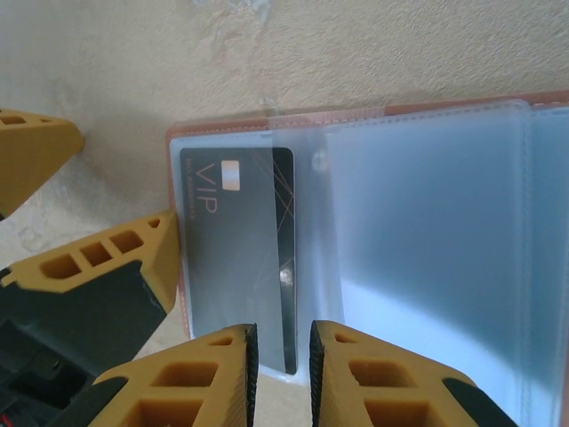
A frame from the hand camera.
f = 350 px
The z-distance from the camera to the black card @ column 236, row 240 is 14 cm.
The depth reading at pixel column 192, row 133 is 15 cm.
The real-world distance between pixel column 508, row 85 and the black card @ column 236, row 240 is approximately 10 cm.
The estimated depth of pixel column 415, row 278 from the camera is 11 cm.
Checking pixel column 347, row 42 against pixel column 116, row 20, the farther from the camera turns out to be pixel column 116, row 20.
